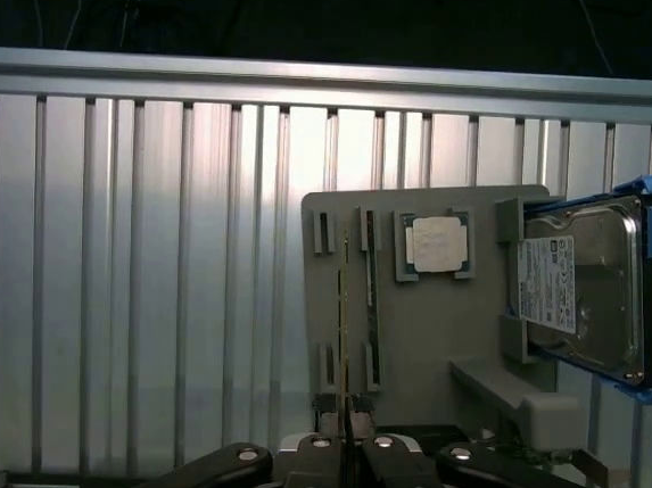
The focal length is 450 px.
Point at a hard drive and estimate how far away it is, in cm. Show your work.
Pixel: (596, 298)
Edge pixels: (596, 200), (598, 373)
Span in pixels = sqrt((598 - 596)**2 + (373 - 200)**2) = 173 px
True span ~ 10.0 cm
Distance from the camera = focal length * true span / span in pixels = 450 * 10.0 / 173 = 26.0 cm
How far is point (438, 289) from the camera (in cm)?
36.7
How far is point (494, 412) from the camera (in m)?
0.367
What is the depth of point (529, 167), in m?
0.376
